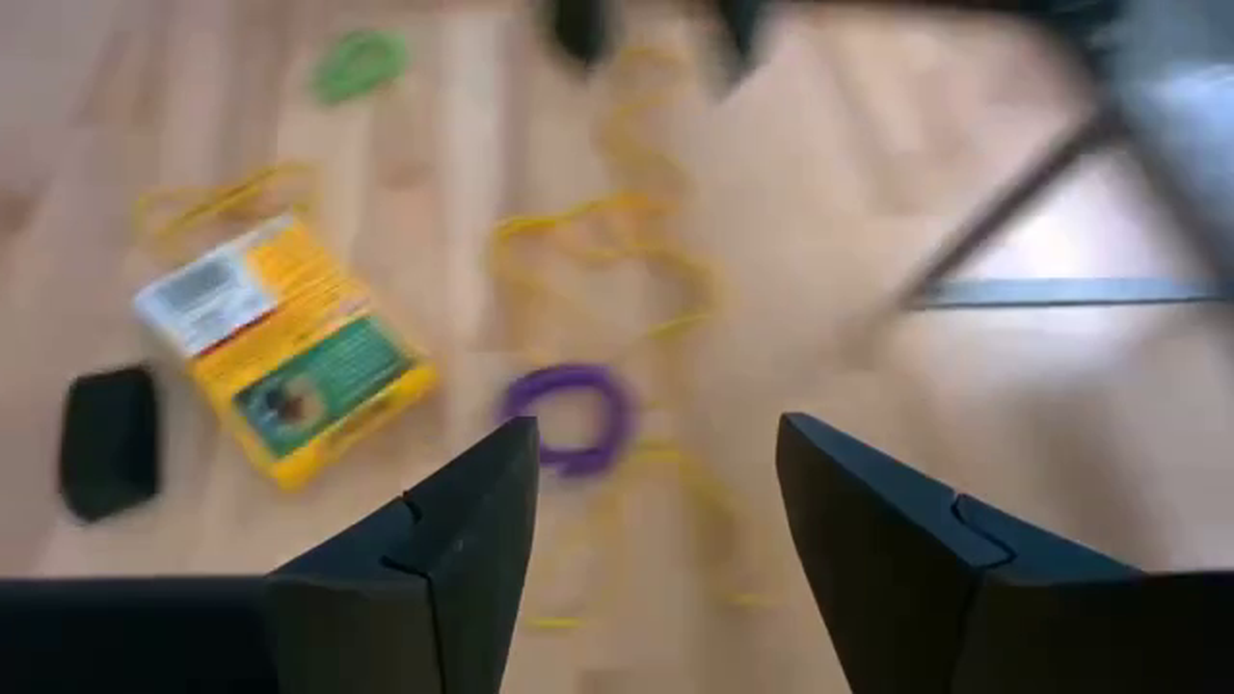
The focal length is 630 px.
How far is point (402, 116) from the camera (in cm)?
32.9
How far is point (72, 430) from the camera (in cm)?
20.8
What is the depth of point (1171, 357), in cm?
32.4
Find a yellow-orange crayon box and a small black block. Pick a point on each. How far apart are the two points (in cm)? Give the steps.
Yellow-orange crayon box: at (286, 347), depth ≈ 24.4 cm
Small black block: at (107, 442), depth ≈ 20.7 cm
Gap in the image plane ≈ 5.2 cm
Depth gap = 24.4 - 20.7 = 3.7 cm
Total distance = sqrt(gap in the image plane^2 + depth gap^2) = sqrt(5.2^2 + 3.7^2) = 6.4 cm
